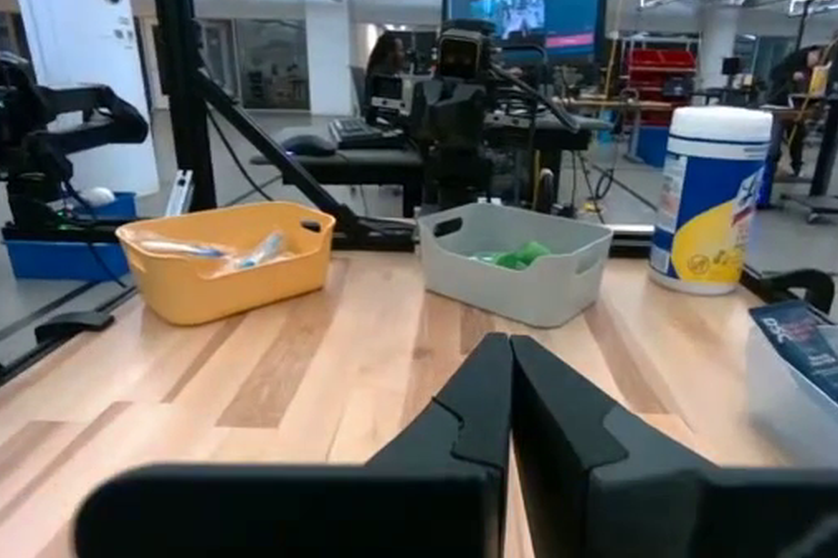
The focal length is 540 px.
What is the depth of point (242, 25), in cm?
468.8
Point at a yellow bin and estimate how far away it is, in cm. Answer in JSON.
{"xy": [190, 296], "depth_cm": 50.8}
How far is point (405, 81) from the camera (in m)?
0.583
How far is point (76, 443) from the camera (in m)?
0.358
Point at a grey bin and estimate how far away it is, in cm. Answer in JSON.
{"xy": [541, 294], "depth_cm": 53.4}
